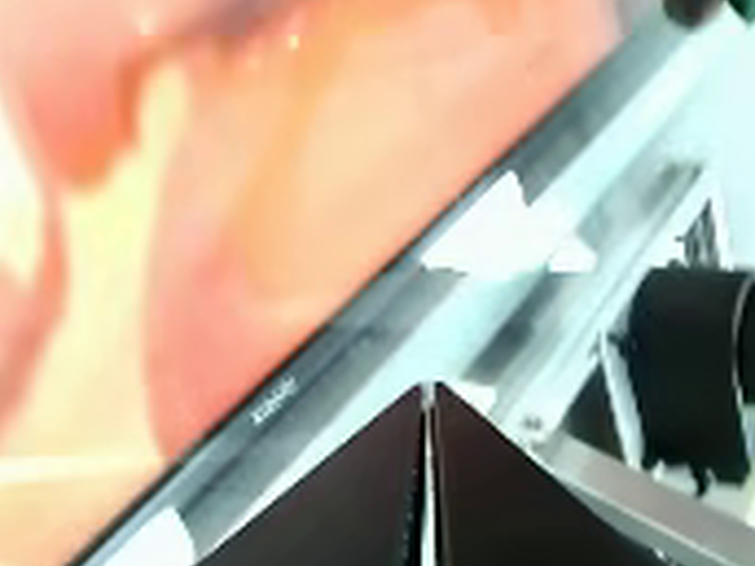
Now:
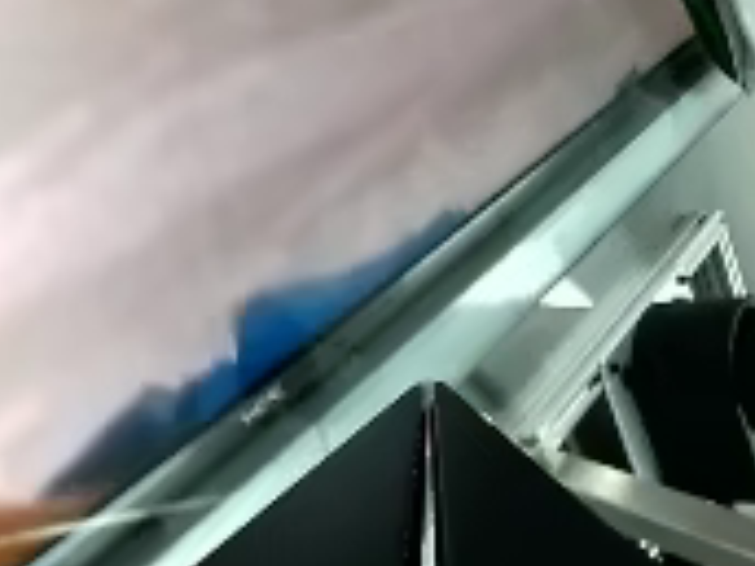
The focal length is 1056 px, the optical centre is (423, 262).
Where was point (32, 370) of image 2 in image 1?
[35, 386]
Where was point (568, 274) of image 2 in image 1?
[573, 235]
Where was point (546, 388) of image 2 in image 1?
[547, 361]
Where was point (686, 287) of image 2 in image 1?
[681, 248]
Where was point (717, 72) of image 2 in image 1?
[725, 5]
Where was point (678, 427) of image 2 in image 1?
[669, 400]
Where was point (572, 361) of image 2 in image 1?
[573, 331]
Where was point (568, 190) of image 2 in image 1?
[580, 145]
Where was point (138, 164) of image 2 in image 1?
[155, 134]
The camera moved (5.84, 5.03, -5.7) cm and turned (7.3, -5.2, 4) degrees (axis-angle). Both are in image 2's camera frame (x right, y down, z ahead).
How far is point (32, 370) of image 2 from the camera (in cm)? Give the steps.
Same point in image 1: (35, 386)
Lens distortion: small
Without the rotation = (35, 386) rotated by (-7.3, 5.2, -4) degrees = (147, 543)
Disparity in y = 543 - 370 = 173 px
Pixels from centre = 543 - 262 = 281 px
Depth = (focal length · move down - pixels from centre · move ahead) / disparity = (1056 · 5.03 - 281 · (-5.7)) / 173 = (5311.68 - (-1601.7)) / 173 = 6913.38 / 173 = 40.0 cm
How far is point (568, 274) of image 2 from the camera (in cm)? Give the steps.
Same point in image 1: (573, 235)
Lens distortion: small
Without the rotation = (573, 235) rotated by (-7.3, 5.2, -4) degrees = (676, 357)
Disparity in x = 676 - 568 = 108 px
Pixels from centre = 676 - 423 = 253 px
Depth = (focal length · move right - pixels from centre · move ahead) / disparity = (1056 · 5.84 - 253 · (-5.7)) / 108 = (6167.04 - (-1442.1)) / 108 = 7609.14 / 108 = 70.5 cm
